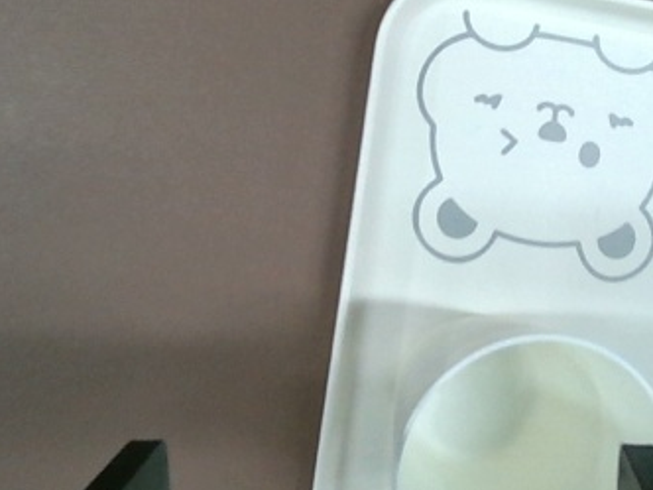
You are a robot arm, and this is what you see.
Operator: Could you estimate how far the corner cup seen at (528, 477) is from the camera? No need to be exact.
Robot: 27 cm
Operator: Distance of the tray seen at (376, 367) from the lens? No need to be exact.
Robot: 27 cm
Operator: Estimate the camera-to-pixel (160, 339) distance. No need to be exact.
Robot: 28 cm
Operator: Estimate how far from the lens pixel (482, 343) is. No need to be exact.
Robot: 24 cm
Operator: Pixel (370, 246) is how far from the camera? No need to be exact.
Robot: 27 cm
